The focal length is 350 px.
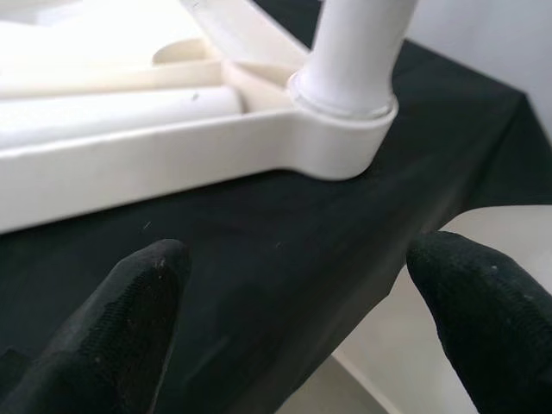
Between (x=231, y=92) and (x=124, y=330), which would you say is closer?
(x=124, y=330)

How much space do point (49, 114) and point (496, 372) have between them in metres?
0.198

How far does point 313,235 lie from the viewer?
0.621ft

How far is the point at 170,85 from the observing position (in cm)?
19.8

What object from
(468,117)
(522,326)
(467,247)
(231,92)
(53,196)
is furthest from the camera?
(468,117)

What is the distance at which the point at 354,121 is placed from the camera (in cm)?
18.8

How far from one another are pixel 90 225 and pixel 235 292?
0.246ft

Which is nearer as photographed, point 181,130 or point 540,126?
point 181,130

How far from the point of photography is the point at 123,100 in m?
0.185

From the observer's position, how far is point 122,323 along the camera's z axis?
0.064 metres

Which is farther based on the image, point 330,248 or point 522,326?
point 330,248

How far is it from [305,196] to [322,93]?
0.058 m

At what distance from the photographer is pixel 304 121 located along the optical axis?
18.8cm

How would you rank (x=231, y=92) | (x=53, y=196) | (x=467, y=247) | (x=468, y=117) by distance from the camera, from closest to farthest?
(x=467, y=247) < (x=53, y=196) < (x=231, y=92) < (x=468, y=117)

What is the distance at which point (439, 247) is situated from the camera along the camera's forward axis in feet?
0.292

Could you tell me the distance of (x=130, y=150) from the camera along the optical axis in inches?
6.14

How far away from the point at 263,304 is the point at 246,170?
77 millimetres

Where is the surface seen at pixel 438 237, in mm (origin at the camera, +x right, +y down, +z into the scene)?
(43, 7, 93)

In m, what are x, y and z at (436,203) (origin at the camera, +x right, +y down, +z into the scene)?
(0.111, -0.004, 0.241)

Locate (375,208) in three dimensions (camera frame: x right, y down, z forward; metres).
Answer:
(0.060, -0.001, 0.211)

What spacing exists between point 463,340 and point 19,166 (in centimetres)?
16.1

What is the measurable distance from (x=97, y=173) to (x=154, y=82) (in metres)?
0.068

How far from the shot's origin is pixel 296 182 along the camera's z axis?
0.212 meters
